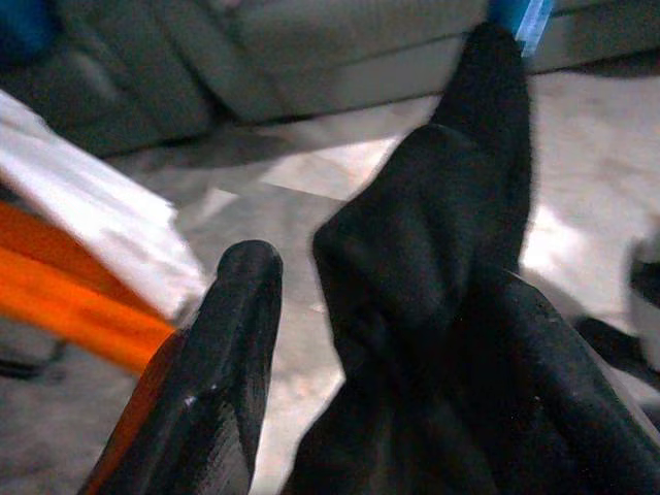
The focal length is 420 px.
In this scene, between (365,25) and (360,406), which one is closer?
(360,406)

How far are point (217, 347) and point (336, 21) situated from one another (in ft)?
3.213

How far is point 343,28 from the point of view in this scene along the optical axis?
0.909 metres

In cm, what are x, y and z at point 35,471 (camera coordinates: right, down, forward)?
(-66.2, 50.1, 92.1)

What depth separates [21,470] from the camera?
3.054ft

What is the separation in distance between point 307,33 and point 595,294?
0.827 metres

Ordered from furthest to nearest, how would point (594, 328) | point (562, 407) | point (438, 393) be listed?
point (594, 328) > point (438, 393) > point (562, 407)

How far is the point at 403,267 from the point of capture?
96 mm

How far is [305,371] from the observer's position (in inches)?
35.64

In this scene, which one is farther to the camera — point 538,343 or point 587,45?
point 587,45

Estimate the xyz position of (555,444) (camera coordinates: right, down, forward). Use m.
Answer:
(0.031, 0.028, 0.057)

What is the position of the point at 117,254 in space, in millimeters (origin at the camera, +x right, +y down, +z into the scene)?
(-370, 13, 709)

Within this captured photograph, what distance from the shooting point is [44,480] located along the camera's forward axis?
90.7 cm

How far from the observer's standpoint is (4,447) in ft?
3.181

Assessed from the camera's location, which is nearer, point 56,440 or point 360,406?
point 360,406

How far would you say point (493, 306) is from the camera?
78 mm

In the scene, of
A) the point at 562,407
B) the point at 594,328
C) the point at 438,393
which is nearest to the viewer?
the point at 562,407

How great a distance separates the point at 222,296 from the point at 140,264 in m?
0.754

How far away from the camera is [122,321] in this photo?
72.0 cm

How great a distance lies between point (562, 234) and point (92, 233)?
0.927 meters

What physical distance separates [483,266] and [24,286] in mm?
693

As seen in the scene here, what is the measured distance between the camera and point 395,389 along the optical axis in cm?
9.0
